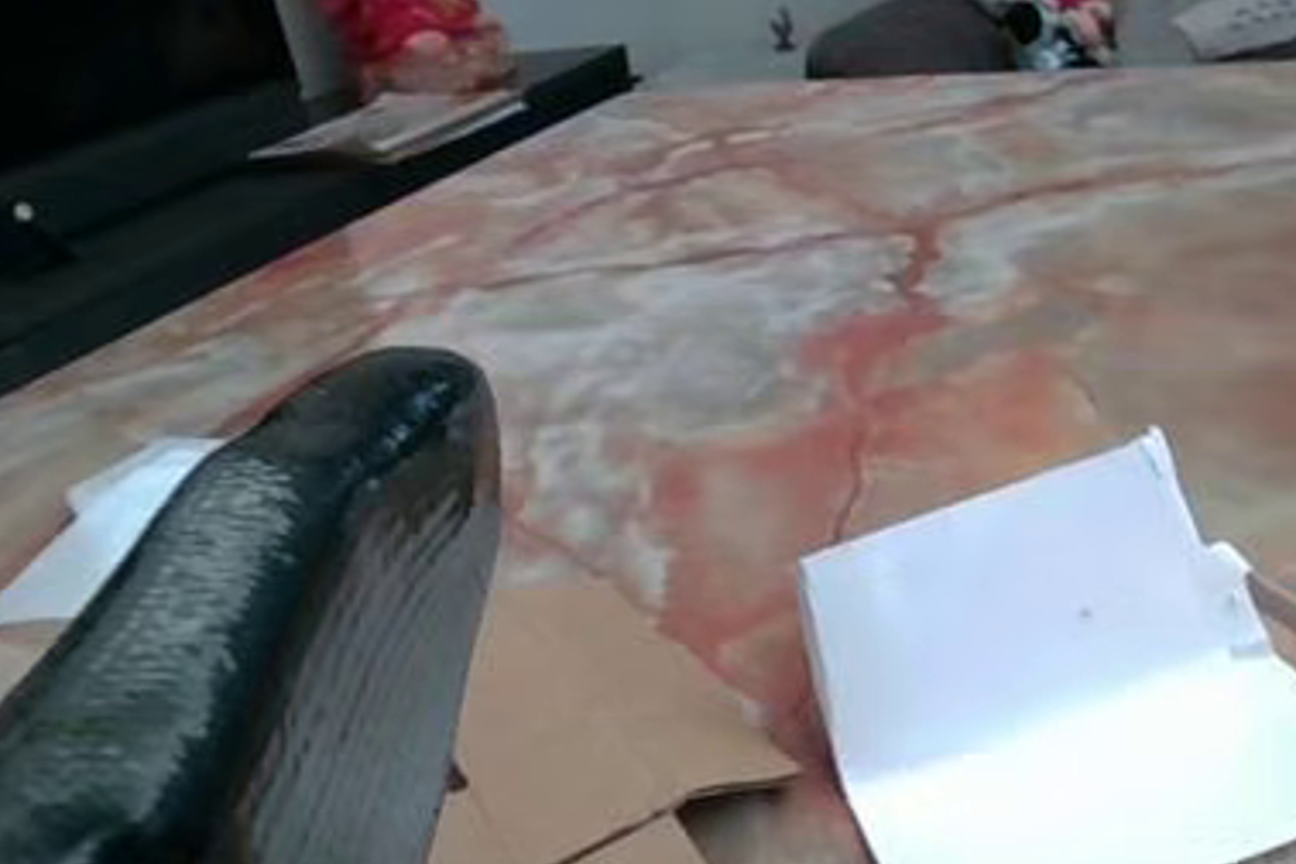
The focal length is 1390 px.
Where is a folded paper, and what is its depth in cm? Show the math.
Pixel: (1074, 690)
Opposite edges: (844, 794), (1269, 639)
Apparent span = sqrt((1269 - 844)**2 + (794 - 639)**2) = 452 px
Real span ~ 9.3 cm
Distance from the camera = focal length * real span / apparent span = 1390 * 9.3 / 452 = 28.6 cm
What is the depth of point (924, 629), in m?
0.282
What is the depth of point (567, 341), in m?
0.533
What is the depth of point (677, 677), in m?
0.323
